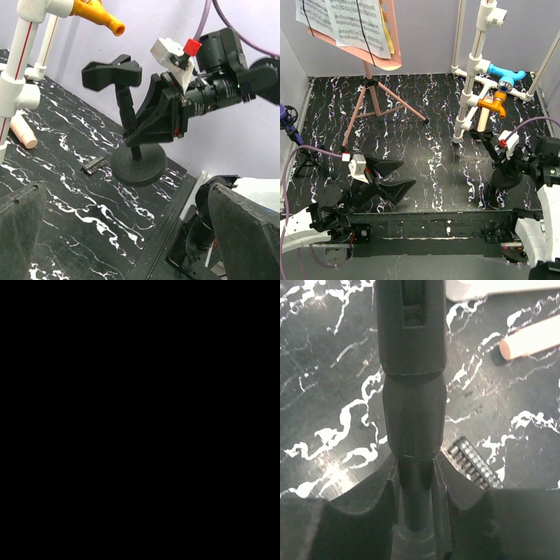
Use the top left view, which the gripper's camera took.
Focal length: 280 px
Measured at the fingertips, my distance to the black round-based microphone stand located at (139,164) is 37.0 cm.
